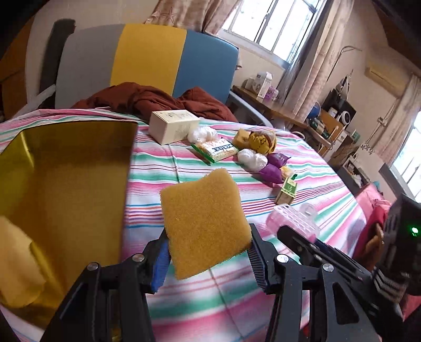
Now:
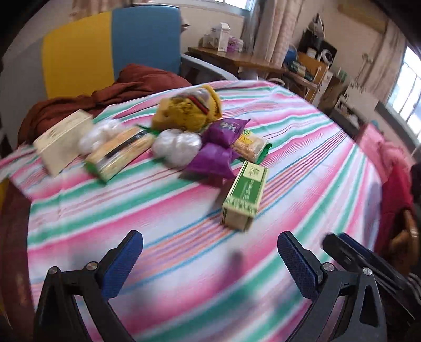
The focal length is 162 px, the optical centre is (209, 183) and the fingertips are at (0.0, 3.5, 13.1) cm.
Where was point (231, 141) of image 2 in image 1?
[281, 165]
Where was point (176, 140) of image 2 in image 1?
[256, 156]
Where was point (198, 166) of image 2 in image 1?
[264, 173]
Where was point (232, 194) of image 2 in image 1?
[284, 187]
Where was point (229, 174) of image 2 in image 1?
[280, 180]
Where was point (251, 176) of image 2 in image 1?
[290, 183]
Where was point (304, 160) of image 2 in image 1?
[312, 190]
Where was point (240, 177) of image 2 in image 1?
[286, 182]
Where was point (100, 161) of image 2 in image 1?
[211, 151]
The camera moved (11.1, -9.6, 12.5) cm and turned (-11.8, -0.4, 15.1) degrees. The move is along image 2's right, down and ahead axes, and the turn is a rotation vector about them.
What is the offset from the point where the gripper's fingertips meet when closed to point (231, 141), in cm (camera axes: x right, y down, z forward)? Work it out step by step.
Same point in image 1: (281, 165)
Lens distortion: too large to triangulate
Estimated depth ≈ 18.6 cm
Right of the camera ≈ 2.6 cm
Down from the camera ≈ -5.0 cm
Offset = (right, down, depth) − fingertips = (2.6, -5.0, 18.6) − (0.0, 3.5, 13.1) = (2.6, -8.5, 5.5) cm
Would the fingertips close on that exact spot? no
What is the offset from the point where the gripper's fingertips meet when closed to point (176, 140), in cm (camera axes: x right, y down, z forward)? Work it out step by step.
Same point in image 1: (256, 156)
Lens distortion: small
Corrected for the turn = (256, 156) rotated by (11.8, 0.4, -15.1) degrees = (247, 108)
Disparity in x = 247 − 176 = 71 px
Pixels from centre = 247 − 209 = 38 px
Depth = (focal length × move right − pixels from centre × move ahead) ÷ disparity = (162 × 11.1 − 38 × 12.5) ÷ 71 = (1798.2 − 475) ÷ 71 = 1323.2 ÷ 71 = 18.6 cm
Right of the camera ≈ -3.9 cm
Down from the camera ≈ -5.2 cm
Offset = (right, down, depth) − fingertips = (-3.9, -5.2, 18.6) − (0.0, 3.5, 13.1) = (-3.9, -8.7, 5.5) cm
Would the fingertips close on that exact spot? no
